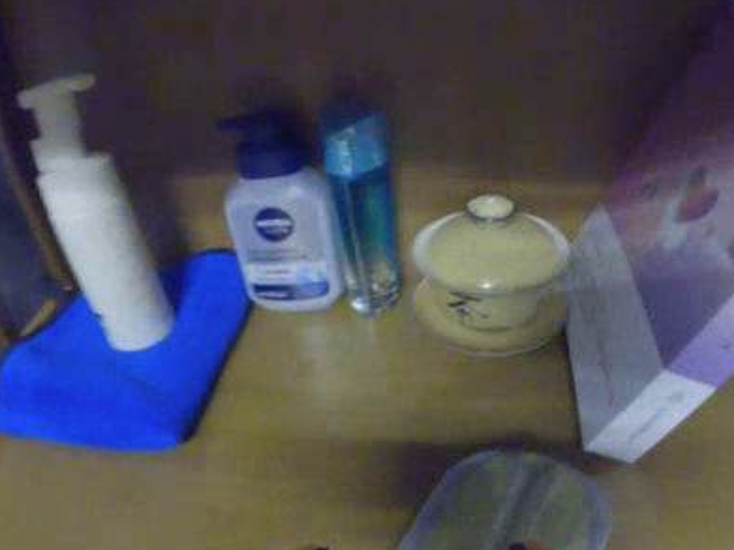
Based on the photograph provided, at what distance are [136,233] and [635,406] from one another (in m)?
0.281

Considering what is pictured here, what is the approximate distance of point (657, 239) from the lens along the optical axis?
0.797 ft

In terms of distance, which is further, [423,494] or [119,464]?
[119,464]

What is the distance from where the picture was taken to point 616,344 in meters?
0.248

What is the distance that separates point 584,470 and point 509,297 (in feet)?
0.334

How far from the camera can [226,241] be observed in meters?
0.397

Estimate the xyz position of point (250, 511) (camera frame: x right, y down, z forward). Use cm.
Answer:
(-5.5, 12.1, 25.0)

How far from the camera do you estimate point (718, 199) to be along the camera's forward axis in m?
0.204

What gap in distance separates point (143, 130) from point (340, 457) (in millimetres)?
253

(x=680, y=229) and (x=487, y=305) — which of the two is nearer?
(x=680, y=229)

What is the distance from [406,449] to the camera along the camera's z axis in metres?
0.271

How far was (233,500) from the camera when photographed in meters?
0.256

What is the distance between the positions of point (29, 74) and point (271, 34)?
0.574 feet

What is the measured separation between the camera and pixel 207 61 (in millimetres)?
317

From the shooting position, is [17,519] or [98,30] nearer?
[17,519]

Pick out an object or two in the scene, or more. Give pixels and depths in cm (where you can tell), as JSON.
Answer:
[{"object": "blue clear bottle", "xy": [363, 203]}, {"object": "blue cloth", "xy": [119, 380], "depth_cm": 30.5}, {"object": "small white bottle", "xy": [282, 233], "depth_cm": 33.5}, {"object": "white pump bottle", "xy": [98, 231], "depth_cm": 31.2}, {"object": "lidded tea bowl", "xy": [490, 280], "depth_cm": 28.6}]

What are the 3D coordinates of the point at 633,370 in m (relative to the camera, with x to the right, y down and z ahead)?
(0.108, 0.044, 0.226)

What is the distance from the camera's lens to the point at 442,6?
0.277 meters
